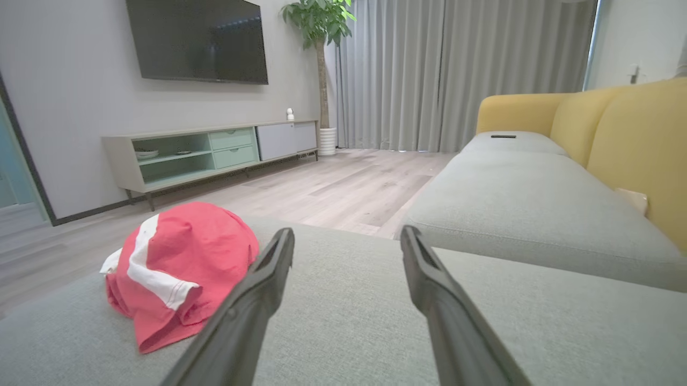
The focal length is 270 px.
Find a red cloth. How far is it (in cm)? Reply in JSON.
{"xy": [189, 251], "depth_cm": 34.5}
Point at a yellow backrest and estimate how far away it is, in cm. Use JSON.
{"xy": [637, 156], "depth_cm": 76.4}
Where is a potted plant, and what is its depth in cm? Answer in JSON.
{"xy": [318, 16], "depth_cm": 288.9}
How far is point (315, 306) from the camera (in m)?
0.302
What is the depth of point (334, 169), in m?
2.797
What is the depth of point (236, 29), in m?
2.341
